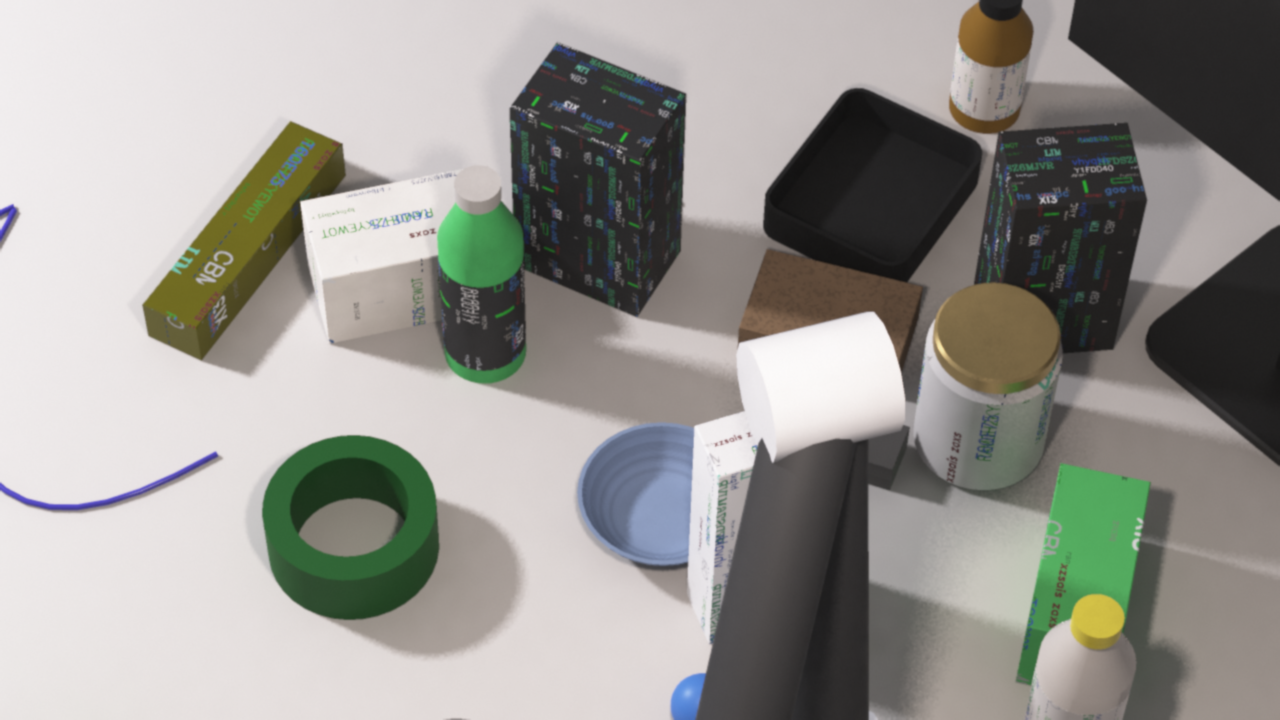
Q1. How far away does the bottle at column 1084, row 666 sit from the point where this was shot?
A1. Estimated at 1.83 m.

Q2. Where along the depth axis is the surface at column 470, row 87, counting from the camera?
A2. It's roughly 2.26 m from the lens.

Q3. What's the depth of the surface at column 326, row 333 in this frame?
A3. Roughly 2.13 m from the viewpoint.

Q4. What's the depth of the surface at column 422, row 375 in this frame?
A4. Around 2.11 m.

Q5. The surface at column 713, row 469 from the bottle at column 1084, row 666, distance?
A5. 0.25 m

